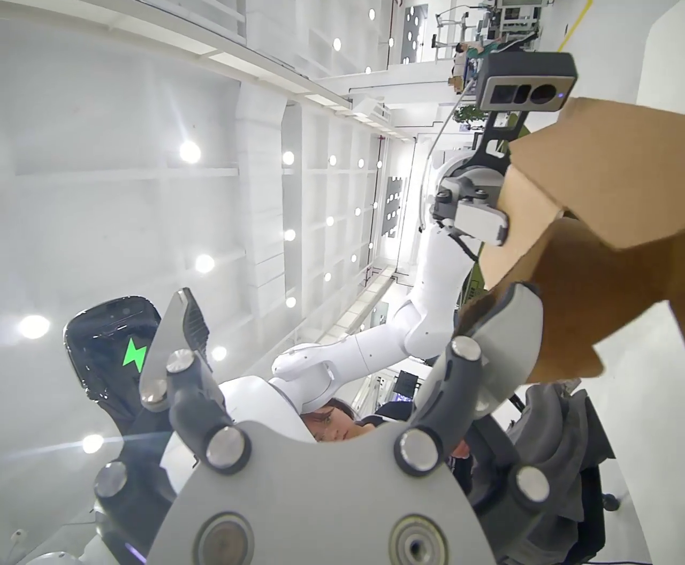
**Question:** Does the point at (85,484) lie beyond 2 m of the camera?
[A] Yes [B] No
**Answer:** A

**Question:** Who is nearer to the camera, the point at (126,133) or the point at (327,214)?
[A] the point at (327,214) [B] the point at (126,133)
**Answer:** B

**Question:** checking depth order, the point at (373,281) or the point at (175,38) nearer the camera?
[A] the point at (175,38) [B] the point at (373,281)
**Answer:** A

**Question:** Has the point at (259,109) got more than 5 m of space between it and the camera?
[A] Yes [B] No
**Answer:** B

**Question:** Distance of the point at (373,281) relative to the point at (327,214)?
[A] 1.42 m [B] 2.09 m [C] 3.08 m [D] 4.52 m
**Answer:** B

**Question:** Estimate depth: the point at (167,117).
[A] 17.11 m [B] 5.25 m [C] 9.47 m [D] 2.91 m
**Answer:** D

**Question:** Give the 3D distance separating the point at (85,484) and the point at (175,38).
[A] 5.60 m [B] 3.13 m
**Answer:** A

